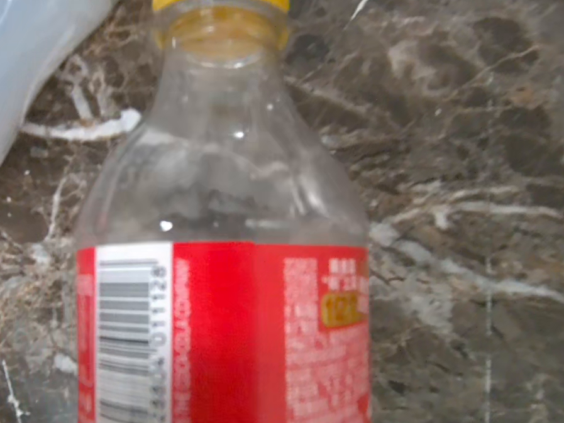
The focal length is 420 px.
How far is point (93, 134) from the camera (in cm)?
13.6
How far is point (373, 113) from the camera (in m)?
0.128
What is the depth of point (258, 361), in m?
0.062
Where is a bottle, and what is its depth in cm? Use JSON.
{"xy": [222, 235], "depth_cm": 6.3}
